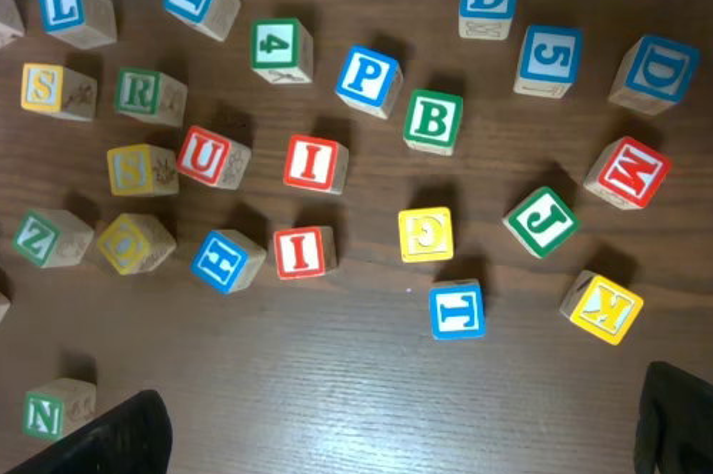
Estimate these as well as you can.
(1) If the green-edged cube seen at (542, 222) and the yellow-faced cube seen at (425, 224) traded places in a tray, with the green-edged cube seen at (542, 222) moving to where the yellow-faced cube seen at (425, 224) is, which way in the image would the green-edged cube seen at (542, 222) move, right or left?
(A) right (B) left
Solution: B
(2) Which way, left or right in the image, would the yellow-faced cube seen at (425, 224) be shoved if the green-edged cube seen at (542, 222) were pushed straight into it?
(A) right (B) left
Solution: B
